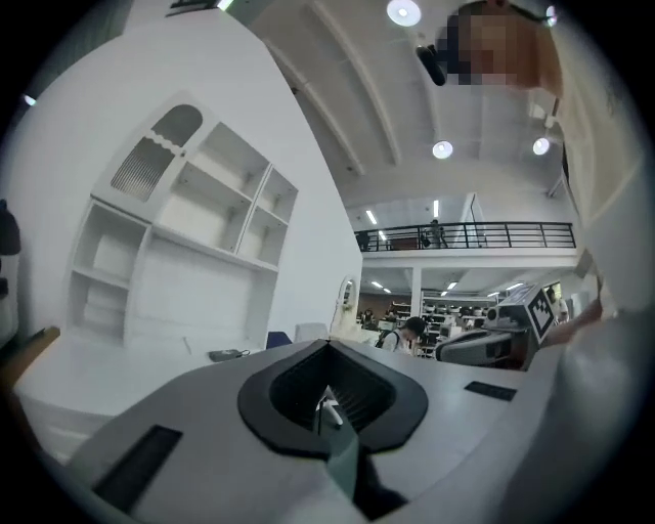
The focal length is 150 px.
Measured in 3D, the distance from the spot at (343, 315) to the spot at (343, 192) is 4.99 metres.
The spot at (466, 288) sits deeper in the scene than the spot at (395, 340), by 3.21 metres.
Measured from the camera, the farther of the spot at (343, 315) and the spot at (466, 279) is the spot at (466, 279).
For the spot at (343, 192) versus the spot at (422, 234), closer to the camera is the spot at (422, 234).
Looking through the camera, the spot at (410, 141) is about 3.72 metres away.
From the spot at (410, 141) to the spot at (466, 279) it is 4.89 metres.
